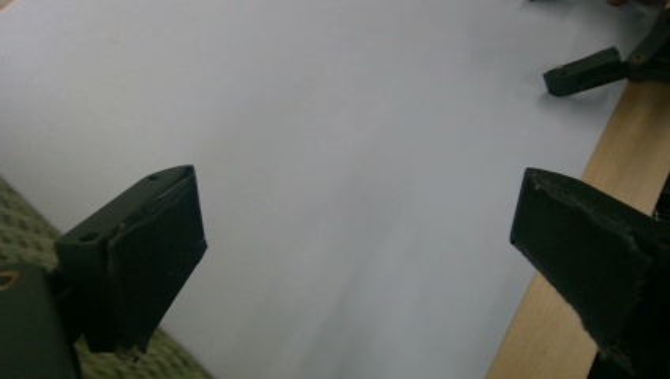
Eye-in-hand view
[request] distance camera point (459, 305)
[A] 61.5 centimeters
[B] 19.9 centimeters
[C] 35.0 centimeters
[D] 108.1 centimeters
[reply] B
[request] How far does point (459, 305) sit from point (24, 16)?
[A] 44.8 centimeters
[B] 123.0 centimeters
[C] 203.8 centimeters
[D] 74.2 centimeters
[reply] A
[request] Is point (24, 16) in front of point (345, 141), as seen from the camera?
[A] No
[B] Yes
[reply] A
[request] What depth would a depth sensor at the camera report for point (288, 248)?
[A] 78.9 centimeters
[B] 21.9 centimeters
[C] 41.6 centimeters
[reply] B
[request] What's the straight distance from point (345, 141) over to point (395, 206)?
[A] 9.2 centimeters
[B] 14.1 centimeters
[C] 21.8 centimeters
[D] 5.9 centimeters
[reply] D
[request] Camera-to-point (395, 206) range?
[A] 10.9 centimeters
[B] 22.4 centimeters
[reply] B
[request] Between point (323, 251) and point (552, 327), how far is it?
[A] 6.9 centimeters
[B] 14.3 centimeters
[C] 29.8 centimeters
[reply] B
